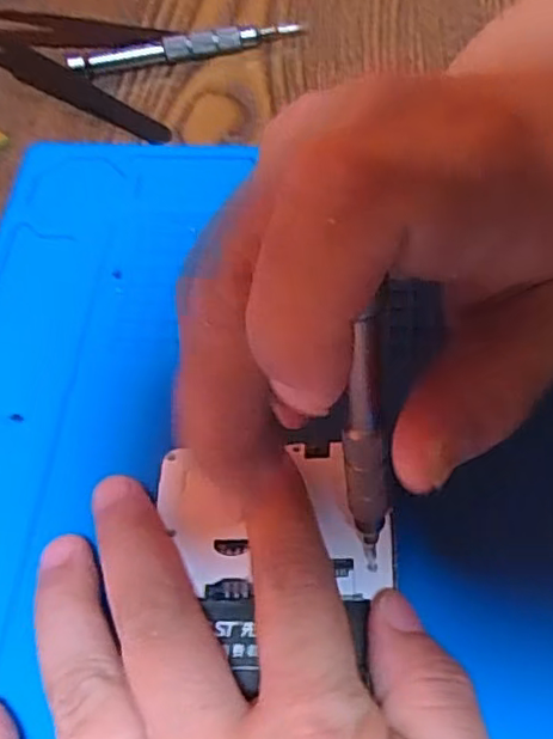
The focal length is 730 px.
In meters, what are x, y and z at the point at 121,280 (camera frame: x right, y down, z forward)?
(-0.055, -0.031, 0.280)

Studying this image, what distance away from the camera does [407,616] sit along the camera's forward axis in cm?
18.5

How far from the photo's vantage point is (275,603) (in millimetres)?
178

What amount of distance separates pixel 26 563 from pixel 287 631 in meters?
0.091

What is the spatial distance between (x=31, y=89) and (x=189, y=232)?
11.6cm

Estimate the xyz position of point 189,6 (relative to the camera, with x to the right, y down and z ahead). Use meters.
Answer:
(-0.039, -0.171, 0.374)

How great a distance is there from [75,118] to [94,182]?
0.148 feet

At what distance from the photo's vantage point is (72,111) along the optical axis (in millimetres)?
335

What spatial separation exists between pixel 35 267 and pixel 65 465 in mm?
85

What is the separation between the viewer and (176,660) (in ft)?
0.566

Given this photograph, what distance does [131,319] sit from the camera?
0.883 feet

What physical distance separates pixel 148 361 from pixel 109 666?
4.19 inches

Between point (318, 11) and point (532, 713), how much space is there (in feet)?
1.029

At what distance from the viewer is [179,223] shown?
0.292 m

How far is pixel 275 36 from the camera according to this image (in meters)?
0.345

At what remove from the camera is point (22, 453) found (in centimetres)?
24.2

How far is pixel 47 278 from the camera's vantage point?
0.283 metres

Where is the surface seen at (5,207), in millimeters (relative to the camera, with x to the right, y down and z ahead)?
(-103, -61, 304)
